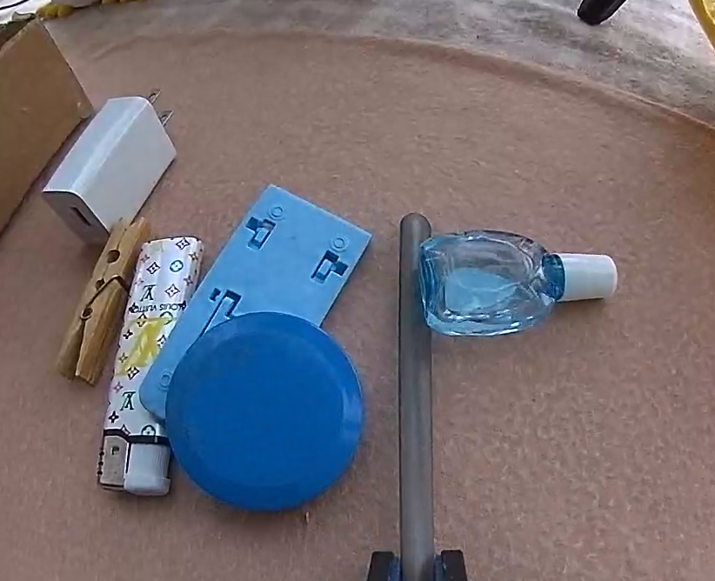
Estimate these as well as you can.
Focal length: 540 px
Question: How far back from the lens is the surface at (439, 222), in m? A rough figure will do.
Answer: The surface at (439, 222) sits about 0.17 metres away.

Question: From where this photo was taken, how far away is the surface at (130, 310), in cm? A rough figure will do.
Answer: The depth is 16 centimetres.

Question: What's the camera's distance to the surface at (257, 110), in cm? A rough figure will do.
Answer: Its depth is about 22 centimetres.

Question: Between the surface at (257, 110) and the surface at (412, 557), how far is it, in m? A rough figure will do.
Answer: 0.18 metres or so.

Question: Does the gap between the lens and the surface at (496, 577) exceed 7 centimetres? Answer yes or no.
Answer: yes

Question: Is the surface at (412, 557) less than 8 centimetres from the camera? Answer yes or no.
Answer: no

